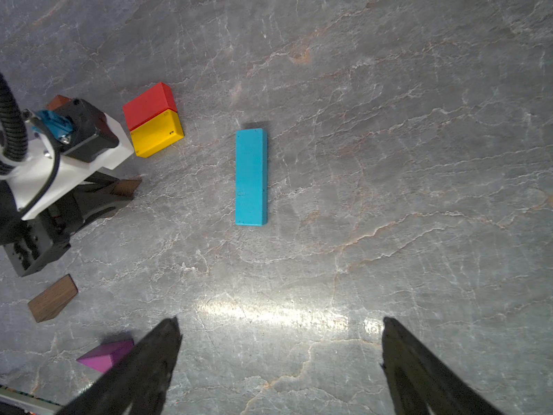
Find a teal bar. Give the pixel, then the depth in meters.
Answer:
(251, 176), 0.230 meters

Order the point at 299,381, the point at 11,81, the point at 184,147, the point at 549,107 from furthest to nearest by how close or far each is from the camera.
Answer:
the point at 11,81
the point at 184,147
the point at 299,381
the point at 549,107

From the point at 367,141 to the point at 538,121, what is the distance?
12.7 cm

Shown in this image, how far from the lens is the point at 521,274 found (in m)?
0.19

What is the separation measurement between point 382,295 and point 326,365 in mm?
86

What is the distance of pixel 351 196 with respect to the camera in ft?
0.72

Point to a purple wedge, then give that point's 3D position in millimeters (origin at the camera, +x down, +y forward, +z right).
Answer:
(106, 356), at (160, 268, -195)

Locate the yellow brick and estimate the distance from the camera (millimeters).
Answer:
(158, 135), 254 millimeters

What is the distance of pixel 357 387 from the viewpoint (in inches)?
8.85

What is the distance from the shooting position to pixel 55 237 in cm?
17.8

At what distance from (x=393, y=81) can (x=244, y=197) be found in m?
0.17

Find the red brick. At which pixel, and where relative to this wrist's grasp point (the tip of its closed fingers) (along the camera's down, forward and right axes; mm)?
(148, 104), offset (-156, 160, -142)

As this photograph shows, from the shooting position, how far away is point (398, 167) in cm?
21.0

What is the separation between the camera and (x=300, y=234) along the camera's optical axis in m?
0.23

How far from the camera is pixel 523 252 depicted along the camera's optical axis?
0.620 ft

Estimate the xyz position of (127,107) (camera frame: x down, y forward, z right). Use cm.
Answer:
(-10.7, 26.4, -17.2)

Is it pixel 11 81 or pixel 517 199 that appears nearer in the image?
pixel 517 199

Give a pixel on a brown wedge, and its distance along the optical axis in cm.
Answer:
(52, 298), 30.7 cm

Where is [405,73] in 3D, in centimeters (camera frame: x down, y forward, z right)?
(-11.1, 20.6, 11.5)

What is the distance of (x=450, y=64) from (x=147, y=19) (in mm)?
325

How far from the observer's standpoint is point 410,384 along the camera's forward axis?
7.9 centimetres

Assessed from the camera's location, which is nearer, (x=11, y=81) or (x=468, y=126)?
(x=468, y=126)
